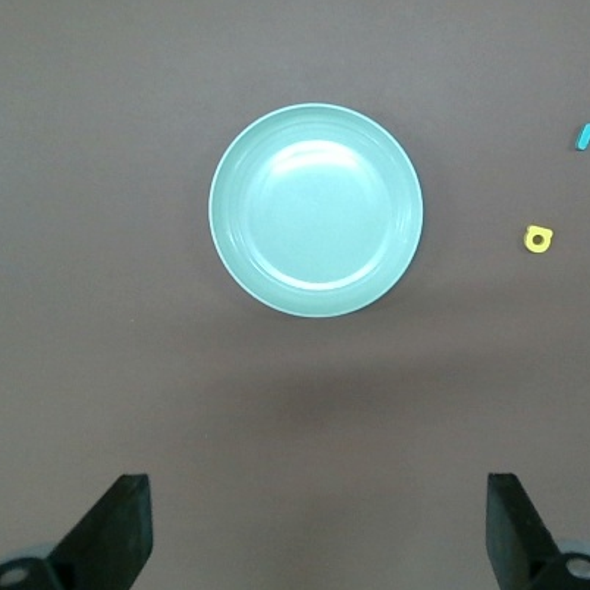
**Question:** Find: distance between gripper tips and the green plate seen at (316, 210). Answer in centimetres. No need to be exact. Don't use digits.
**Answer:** forty centimetres

